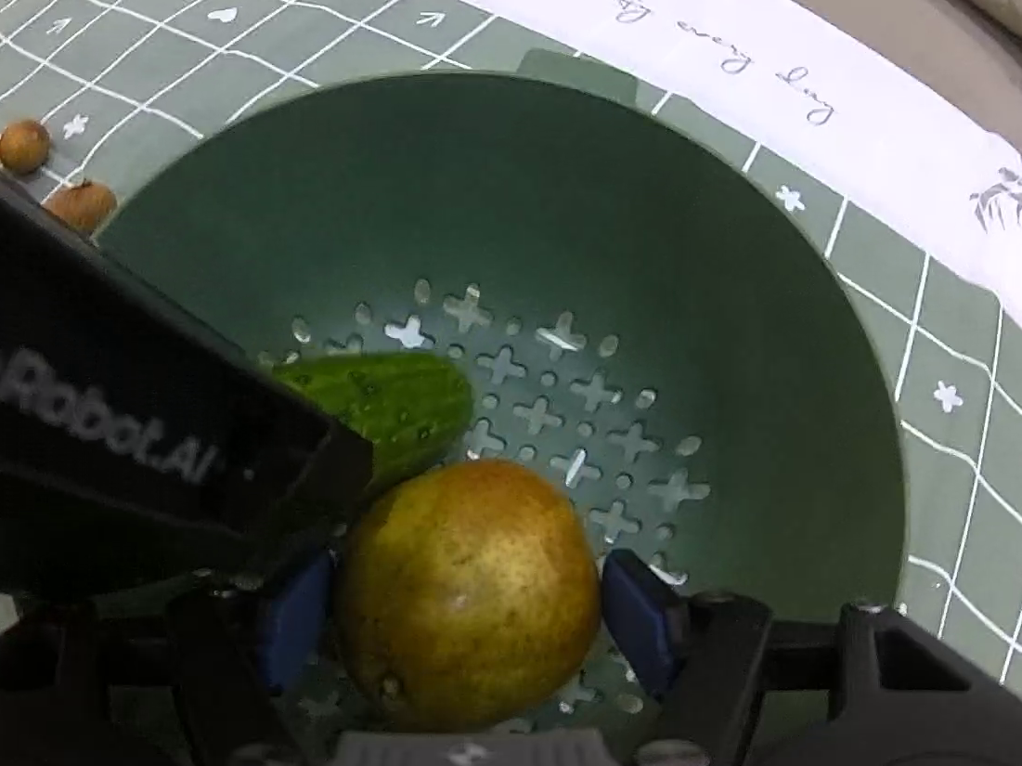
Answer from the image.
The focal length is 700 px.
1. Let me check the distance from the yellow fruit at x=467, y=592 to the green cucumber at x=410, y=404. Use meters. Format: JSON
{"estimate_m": 0.060}
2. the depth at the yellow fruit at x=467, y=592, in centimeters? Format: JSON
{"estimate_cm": 11.5}
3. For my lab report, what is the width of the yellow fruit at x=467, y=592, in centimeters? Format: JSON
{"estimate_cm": 5.0}
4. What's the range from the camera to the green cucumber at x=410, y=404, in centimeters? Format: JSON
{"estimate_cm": 16.5}
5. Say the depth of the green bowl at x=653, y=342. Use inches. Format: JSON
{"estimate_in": 8.2}
